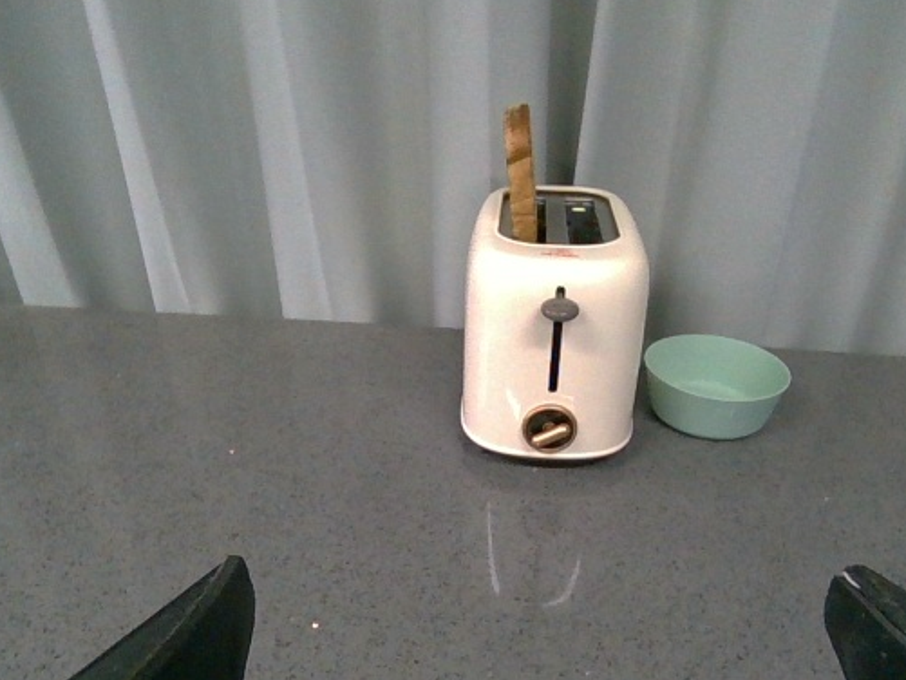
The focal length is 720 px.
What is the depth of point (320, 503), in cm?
51.9
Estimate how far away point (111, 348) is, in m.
0.742
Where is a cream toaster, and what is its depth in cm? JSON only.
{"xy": [556, 306], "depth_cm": 46.3}
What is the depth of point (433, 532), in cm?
49.2
